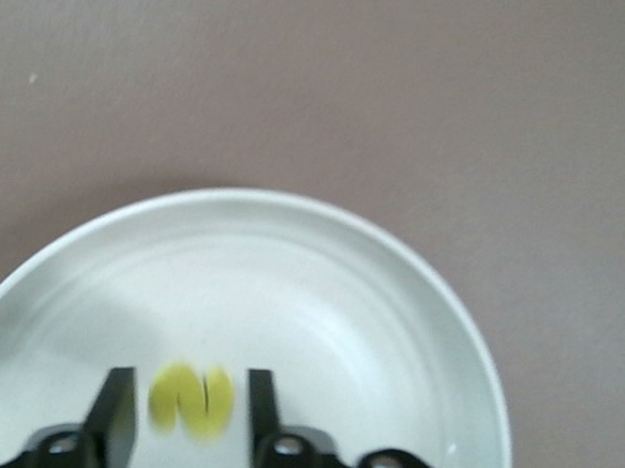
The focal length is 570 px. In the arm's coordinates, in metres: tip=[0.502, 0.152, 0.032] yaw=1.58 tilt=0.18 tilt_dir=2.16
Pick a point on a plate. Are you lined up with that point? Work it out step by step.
Plate: pixel (237, 280)
Going straight down, the gripper lands at: (183, 366)
Gap right in the image ≈ 0.019 m
Gap up in the image ≈ 0.030 m
Image right, in the arm's axes = (cos(yaw), sin(yaw)) = (cos(1.58), sin(1.58)) = (-0.009, 1.000)
Image up, in the arm's axes = (-sin(yaw), cos(yaw)) = (-1.000, -0.009)
Move = gap right × image right + gap up × image up = 0.019 × (-0.009, 1.000) + 0.030 × (-1.000, -0.009) = (-0.030, 0.019) m
New position = tip + move = (0.502, 0.152) + (-0.030, 0.019) = (0.472, 0.171) m
Length of the move = √((-0.030)² + 0.019²) = 0.036 m
Lined up (within 0.02 m)? 0.036 ≥ 0.02, so no
